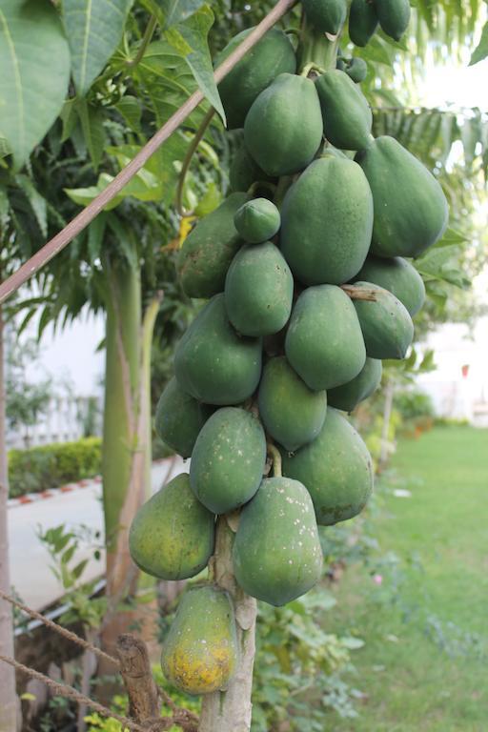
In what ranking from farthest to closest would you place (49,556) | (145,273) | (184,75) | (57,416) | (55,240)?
(57,416) → (49,556) → (145,273) → (184,75) → (55,240)

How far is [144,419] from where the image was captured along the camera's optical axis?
9.09ft

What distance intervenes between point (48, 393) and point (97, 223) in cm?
756

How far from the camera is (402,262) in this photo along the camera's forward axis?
1041mm

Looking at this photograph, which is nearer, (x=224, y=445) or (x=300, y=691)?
(x=224, y=445)

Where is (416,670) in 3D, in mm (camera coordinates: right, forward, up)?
(902, 3729, -1587)

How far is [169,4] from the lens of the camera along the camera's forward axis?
2.09ft

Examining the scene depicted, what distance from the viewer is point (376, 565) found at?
11.1ft

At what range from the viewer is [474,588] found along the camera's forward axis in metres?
5.09

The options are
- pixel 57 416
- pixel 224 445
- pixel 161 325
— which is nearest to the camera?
pixel 224 445

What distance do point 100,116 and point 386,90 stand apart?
1.34 metres

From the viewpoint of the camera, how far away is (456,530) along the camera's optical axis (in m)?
7.06

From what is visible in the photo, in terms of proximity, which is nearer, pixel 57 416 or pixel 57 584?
pixel 57 584

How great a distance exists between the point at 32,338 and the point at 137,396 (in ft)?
18.8

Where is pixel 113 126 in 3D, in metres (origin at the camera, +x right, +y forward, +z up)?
(-0.33, 1.80, 0.60)

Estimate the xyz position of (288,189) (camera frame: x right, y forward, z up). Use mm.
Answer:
(62, 1001, 247)

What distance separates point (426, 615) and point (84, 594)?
1.90m

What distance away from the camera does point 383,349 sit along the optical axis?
97cm

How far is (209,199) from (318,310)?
2.80 feet

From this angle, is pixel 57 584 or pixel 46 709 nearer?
pixel 46 709

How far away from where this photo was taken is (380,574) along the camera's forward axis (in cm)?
388

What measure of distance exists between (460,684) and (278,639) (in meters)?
1.40

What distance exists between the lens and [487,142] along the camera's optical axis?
2090 mm
